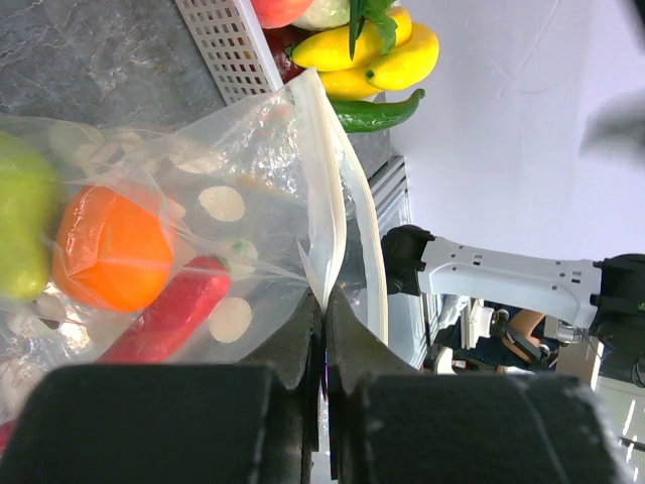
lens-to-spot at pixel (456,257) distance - 0.488 meters.
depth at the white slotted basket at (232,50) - 0.310 meters.
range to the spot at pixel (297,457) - 0.062 meters.
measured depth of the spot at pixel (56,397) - 0.032 meters.
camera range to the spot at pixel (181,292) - 0.242 meters.
